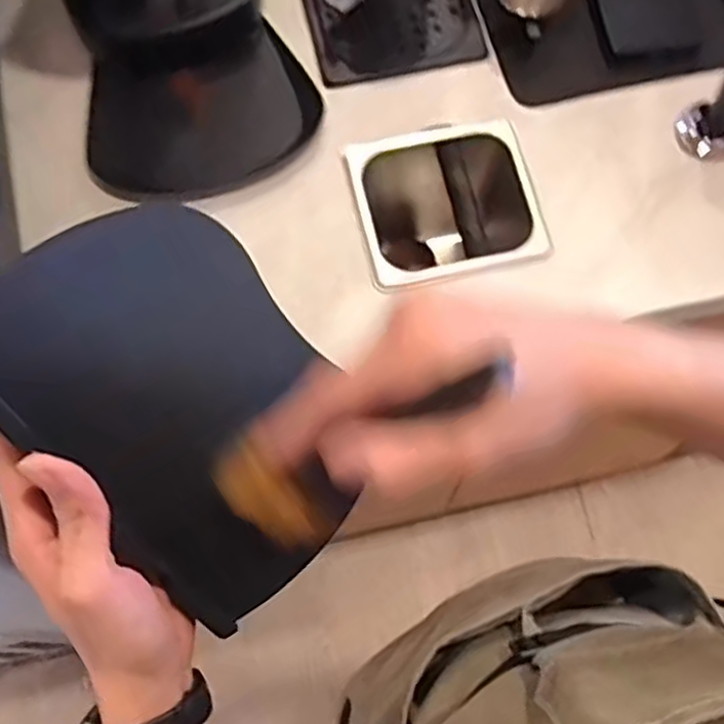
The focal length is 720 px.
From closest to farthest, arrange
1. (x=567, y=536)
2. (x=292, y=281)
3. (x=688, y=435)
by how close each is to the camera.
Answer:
(x=688, y=435) → (x=292, y=281) → (x=567, y=536)

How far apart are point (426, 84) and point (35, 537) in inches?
24.51

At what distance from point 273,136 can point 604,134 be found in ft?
1.070

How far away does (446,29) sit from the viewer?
808 mm

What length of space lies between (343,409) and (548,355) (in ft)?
0.294

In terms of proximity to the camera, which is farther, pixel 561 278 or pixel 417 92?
pixel 417 92

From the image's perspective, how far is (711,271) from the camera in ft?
2.316

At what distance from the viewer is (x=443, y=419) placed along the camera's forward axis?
287mm

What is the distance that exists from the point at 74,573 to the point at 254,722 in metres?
1.206

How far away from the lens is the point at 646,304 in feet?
2.270

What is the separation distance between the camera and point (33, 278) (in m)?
0.331

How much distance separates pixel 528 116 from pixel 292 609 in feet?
3.361

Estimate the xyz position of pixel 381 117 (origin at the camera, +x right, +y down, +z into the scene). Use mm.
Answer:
(20, -235, 764)

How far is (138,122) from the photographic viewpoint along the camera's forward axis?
2.484 ft

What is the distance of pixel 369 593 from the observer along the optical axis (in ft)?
4.626

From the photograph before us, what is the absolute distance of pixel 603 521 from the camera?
1.439m

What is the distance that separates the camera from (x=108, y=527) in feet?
1.008

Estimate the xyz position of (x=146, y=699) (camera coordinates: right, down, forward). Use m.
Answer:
(-0.102, 0.160, 0.319)

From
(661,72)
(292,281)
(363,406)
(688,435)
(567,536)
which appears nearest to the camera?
(363,406)

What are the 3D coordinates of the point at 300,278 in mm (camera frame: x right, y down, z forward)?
(-57, -72, 692)

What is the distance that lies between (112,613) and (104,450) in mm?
77

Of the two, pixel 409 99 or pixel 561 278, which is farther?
pixel 409 99

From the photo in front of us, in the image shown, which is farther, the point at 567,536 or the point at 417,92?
the point at 567,536
